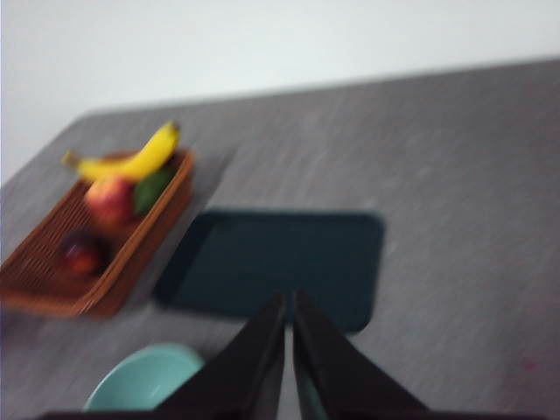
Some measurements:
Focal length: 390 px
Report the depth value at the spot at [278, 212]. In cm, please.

~53.8 cm

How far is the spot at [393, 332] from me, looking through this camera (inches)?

~14.8 in

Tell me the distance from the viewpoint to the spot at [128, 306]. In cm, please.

~49.3 cm

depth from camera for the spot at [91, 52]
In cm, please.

~87.8 cm

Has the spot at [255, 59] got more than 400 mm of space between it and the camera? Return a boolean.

true

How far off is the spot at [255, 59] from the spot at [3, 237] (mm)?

~558 mm

